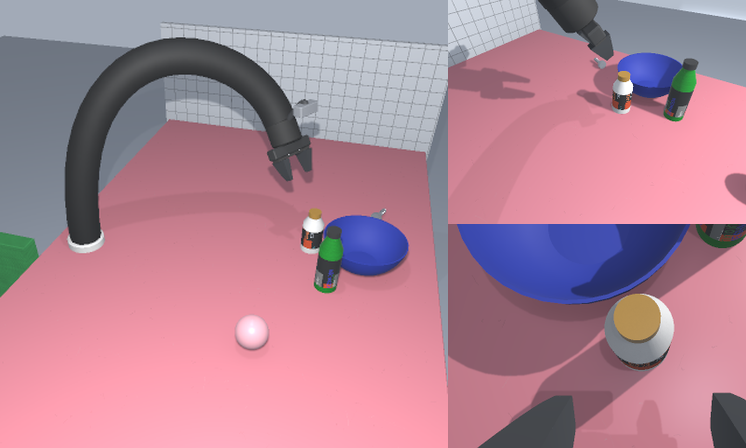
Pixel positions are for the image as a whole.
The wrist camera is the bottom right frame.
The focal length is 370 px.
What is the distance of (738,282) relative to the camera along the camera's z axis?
1.102ft

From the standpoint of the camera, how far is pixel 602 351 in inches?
13.51

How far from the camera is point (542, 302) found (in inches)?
14.19

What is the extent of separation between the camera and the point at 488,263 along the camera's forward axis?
0.304 meters

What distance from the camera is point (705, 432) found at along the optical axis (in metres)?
0.316
